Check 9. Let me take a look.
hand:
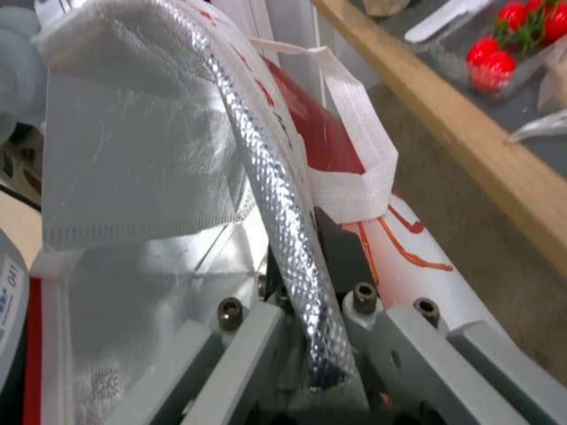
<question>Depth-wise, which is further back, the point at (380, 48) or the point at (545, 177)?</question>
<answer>point at (380, 48)</answer>
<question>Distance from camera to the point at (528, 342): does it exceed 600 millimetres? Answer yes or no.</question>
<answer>yes</answer>
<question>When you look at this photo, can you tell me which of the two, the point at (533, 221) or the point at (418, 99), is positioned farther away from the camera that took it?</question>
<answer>point at (418, 99)</answer>
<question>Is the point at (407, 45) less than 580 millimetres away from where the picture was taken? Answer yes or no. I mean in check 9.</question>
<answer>yes</answer>
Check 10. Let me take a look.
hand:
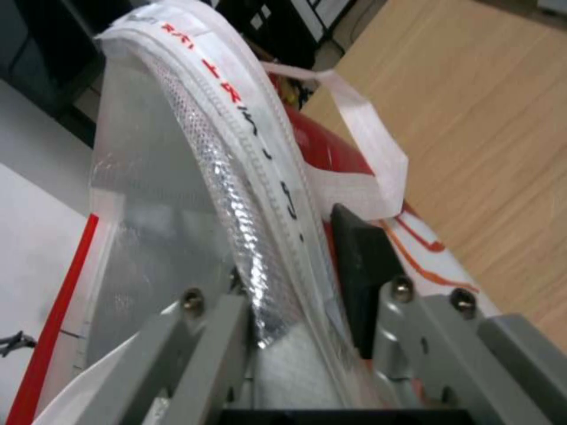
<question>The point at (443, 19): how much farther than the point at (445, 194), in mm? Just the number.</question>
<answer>120</answer>
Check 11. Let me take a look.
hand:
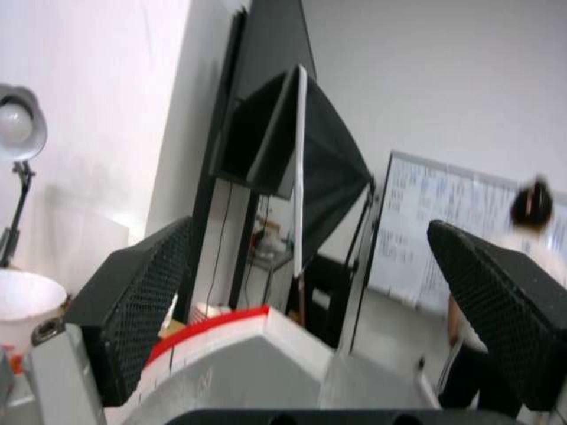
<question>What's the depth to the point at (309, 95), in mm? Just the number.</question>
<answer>1185</answer>
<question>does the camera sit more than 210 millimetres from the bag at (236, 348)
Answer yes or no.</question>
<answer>yes</answer>
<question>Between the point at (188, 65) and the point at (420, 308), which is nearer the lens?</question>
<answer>point at (188, 65)</answer>
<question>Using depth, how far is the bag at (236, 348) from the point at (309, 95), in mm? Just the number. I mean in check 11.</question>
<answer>1006</answer>
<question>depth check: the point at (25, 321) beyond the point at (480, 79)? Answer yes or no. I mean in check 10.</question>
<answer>yes</answer>
